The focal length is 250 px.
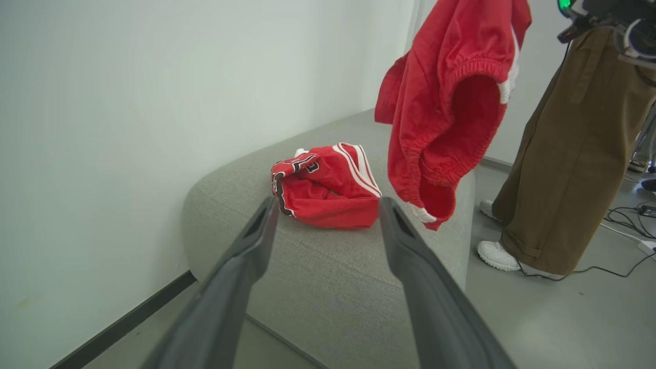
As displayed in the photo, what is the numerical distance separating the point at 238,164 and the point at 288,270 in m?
0.278

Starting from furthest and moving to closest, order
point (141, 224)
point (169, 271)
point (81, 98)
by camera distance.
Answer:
point (169, 271) > point (141, 224) > point (81, 98)

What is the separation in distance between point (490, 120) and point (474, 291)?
738 mm

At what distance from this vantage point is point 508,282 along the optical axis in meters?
0.839

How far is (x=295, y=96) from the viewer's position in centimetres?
74.5

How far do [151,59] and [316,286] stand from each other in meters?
0.461

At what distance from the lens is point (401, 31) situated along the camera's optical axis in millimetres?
1192

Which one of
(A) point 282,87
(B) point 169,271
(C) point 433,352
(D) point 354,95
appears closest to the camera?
(C) point 433,352

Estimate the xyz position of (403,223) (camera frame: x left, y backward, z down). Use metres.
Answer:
(-0.031, -0.104, 0.012)

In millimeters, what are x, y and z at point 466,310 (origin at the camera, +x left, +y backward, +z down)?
(-39, -71, 34)

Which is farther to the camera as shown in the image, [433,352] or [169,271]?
[169,271]

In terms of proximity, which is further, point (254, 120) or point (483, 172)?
point (483, 172)

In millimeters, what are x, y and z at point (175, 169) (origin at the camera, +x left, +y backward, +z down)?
(326, -508, -54)

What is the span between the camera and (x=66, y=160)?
346 mm

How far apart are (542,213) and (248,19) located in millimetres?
960

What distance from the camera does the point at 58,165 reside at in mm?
339

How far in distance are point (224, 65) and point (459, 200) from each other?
58.2 centimetres

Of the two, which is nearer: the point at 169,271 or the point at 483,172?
the point at 169,271

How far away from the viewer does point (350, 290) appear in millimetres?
356

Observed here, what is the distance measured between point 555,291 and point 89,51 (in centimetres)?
134.2

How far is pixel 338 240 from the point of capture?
0.385 m

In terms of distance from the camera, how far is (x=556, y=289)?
32.74 inches

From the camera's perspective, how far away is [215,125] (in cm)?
55.5
